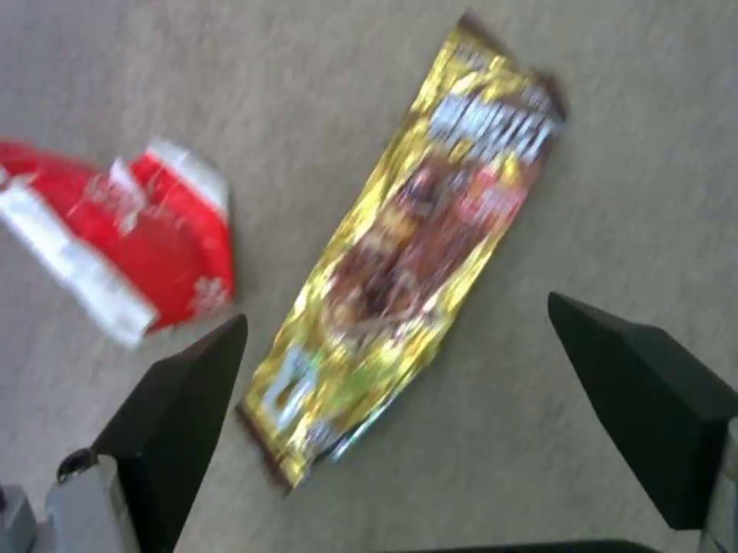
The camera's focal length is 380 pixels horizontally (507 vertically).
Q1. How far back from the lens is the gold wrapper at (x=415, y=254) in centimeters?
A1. about 18.4 centimeters

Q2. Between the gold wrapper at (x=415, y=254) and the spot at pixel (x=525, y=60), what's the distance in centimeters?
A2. about 9.7 centimeters

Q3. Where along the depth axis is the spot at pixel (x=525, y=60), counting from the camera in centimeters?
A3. about 19.5 centimeters

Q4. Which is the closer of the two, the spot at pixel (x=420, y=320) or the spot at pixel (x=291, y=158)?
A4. the spot at pixel (x=420, y=320)

